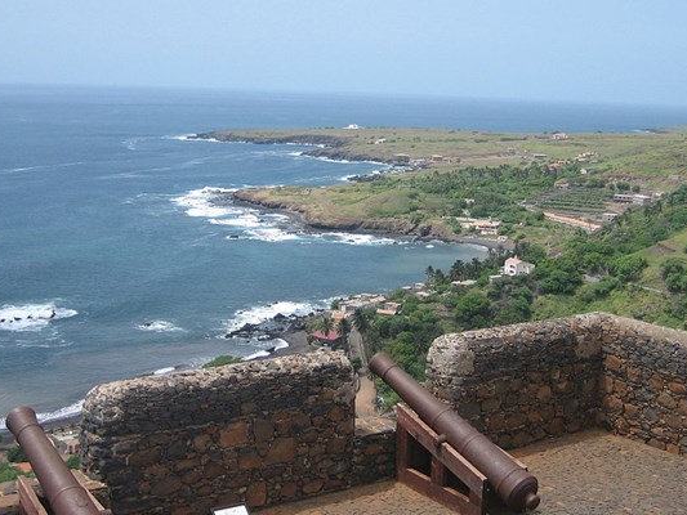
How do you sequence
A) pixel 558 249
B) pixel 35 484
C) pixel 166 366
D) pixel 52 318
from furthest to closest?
1. pixel 558 249
2. pixel 52 318
3. pixel 166 366
4. pixel 35 484

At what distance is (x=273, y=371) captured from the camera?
704 centimetres

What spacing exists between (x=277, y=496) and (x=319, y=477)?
1.36 ft

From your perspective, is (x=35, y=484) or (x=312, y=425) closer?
(x=35, y=484)

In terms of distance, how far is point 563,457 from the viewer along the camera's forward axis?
827cm

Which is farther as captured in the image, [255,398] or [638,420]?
[638,420]

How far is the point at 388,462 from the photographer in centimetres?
770

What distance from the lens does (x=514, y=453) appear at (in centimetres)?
828

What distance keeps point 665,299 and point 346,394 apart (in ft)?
173

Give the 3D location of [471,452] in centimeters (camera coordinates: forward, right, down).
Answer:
(664, 100, 154)

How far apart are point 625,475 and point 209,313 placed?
5465 centimetres

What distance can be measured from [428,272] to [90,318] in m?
27.9

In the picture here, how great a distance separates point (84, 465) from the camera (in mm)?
6483

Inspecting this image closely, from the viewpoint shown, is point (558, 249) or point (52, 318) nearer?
point (52, 318)

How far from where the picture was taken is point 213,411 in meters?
6.74

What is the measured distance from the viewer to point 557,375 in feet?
28.3

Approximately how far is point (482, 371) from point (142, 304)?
186 feet

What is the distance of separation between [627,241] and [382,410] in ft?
142

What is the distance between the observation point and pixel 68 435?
36005 mm

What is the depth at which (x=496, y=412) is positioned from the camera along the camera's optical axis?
8214 millimetres

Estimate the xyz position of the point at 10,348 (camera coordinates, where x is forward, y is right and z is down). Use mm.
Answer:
(52038, -20061, 5490)

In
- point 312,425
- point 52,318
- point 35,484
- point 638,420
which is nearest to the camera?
point 35,484

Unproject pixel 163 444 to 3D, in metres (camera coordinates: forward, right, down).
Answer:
(6.55, -1.38, 1.44)
